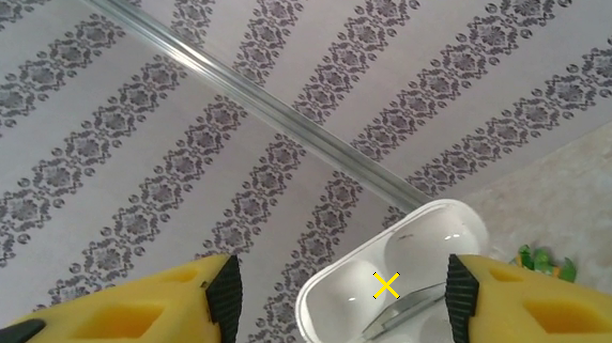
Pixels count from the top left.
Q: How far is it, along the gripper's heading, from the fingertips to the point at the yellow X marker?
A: approximately 1.5 centimeters
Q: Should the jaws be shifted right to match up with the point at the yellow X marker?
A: yes
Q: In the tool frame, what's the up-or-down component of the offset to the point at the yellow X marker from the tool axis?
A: 1.9 centimeters down
